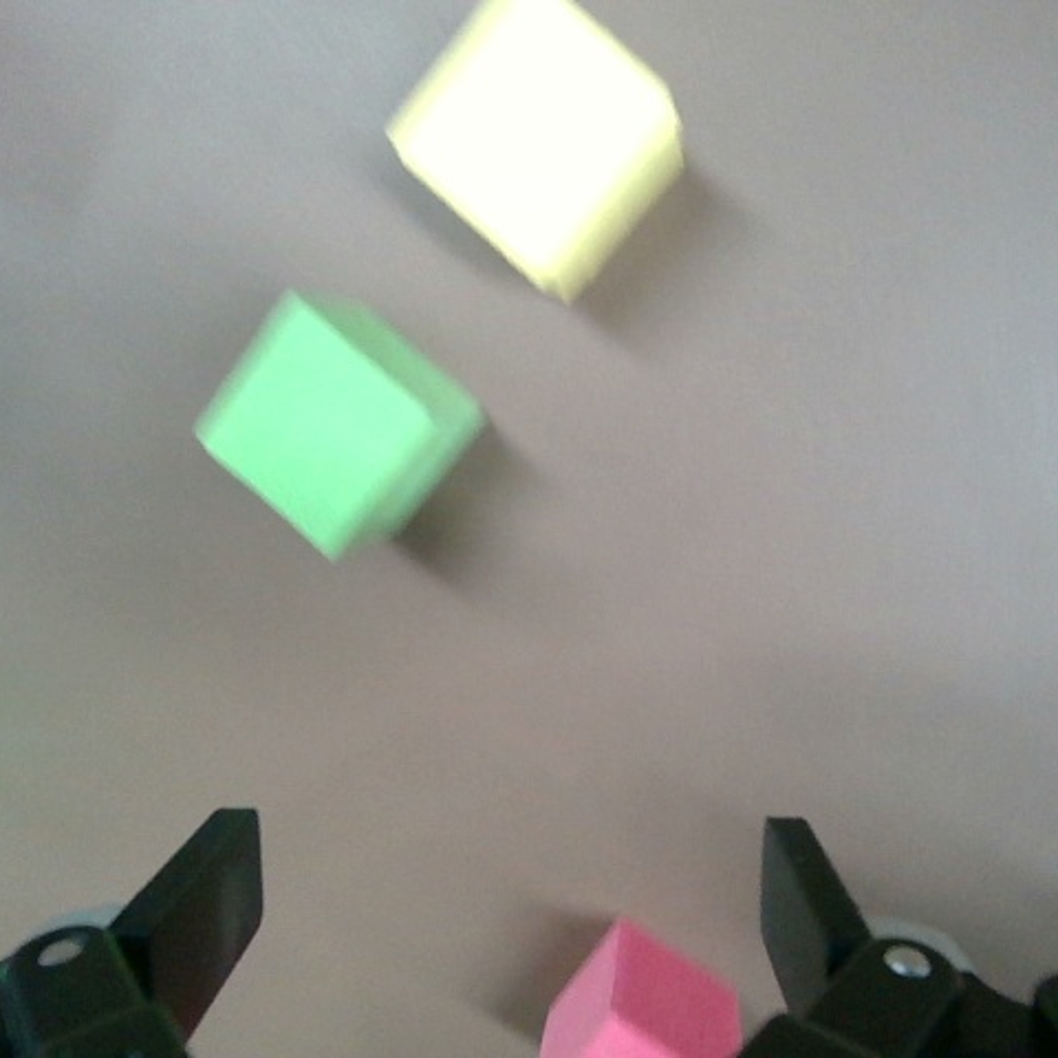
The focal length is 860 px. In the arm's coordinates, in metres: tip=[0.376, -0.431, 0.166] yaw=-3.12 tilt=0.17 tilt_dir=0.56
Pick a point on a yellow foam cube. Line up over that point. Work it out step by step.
Yellow foam cube: at (538, 126)
Where the gripper would land: (606, 620)
Error right in the image ≈ -0.012 m
Error up in the image ≈ 0.164 m
Image right, in the arm's axes = (cos(yaw), sin(yaw)) = (cos(-3.12), sin(-3.12)) = (-1.000, -0.022)
Image up, in the arm's axes = (-sin(yaw), cos(yaw)) = (0.022, -1.000)
Move = error right · image right + error up · image up = -0.012 · (-1.000, -0.022) + 0.164 · (0.022, -1.000) = (0.016, -0.164) m
New position = tip + move = (0.376, -0.431) + (0.016, -0.164) = (0.392, -0.595) m
Distance to move = √(0.016² + (-0.164)²) = 0.165 m
Lined up before the move (within 0.02 m)? 0.165 ≥ 0.02, so no
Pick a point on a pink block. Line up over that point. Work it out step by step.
Pink block: at (640, 1001)
Where the gripper would land: (606, 620)
Error right in the image ≈ 0.016 m
Error up in the image ≈ -0.141 m
Image right, in the arm's axes = (cos(yaw), sin(yaw)) = (cos(-3.12), sin(-3.12)) = (-1.000, -0.022)
Image up, in the arm's axes = (-sin(yaw), cos(yaw)) = (0.022, -1.000)
Move = error right · image right + error up · image up = 0.016 · (-1.000, -0.022) + (-0.141) · (0.022, -1.000) = (-0.019, 0.141) m
New position = tip + move = (0.376, -0.431) + (-0.019, 0.141) = (0.357, -0.290) m
Distance to move = √((-0.019)² + 0.141²) = 0.142 m
Lined up before the move (within 0.02 m)? 0.142 ≥ 0.02, so no
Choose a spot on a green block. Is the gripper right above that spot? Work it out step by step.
Green block: at (331, 419)
Where the gripper would land: (606, 620)
Error right in the image ≈ -0.082 m
Error up in the image ≈ 0.081 m
Image right, in the arm's axes = (cos(yaw), sin(yaw)) = (cos(-3.12), sin(-3.12)) = (-1.000, -0.022)
Image up, in the arm's axes = (-sin(yaw), cos(yaw)) = (0.022, -1.000)
Move = error right · image right + error up · image up = -0.082 · (-1.000, -0.022) + 0.081 · (0.022, -1.000) = (0.084, -0.079) m
New position = tip + move = (0.376, -0.431) + (0.084, -0.079) = (0.460, -0.510) m
Distance to move = √(0.084² + (-0.079)²) = 0.115 m
Lined up (within 0.02 m)? 0.115 ≥ 0.02, so no
